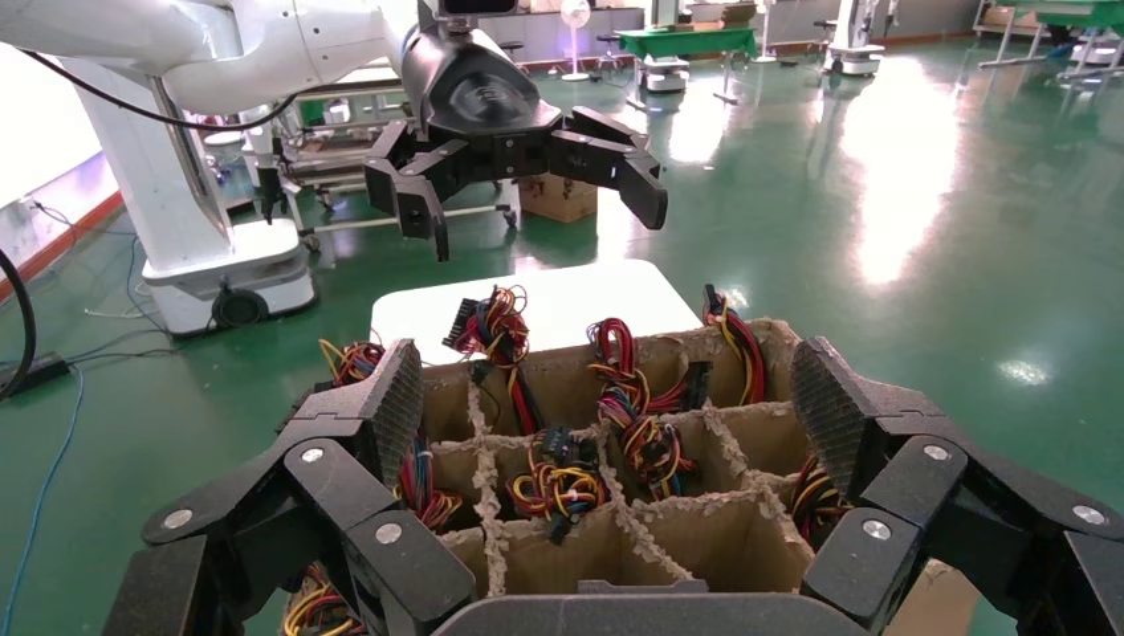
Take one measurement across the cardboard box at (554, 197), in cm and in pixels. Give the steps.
Real size ≈ 44.2 cm
Edge pixels: (520, 190), (597, 207)
Size in the image = √((597 - 520)² + (207 - 190)²) = 79 px
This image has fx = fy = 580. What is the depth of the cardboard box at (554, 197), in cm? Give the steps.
Distance = focal length · real size / size in the image = 580 · 44.2 / 79 = 324.5 cm
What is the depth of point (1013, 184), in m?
3.647
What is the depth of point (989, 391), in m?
2.036
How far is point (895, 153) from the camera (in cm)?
418.7
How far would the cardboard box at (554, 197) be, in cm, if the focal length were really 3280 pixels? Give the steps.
Distance = focal length · real size / size in the image = 3280 · 44.2 / 79 = 1835.1 cm
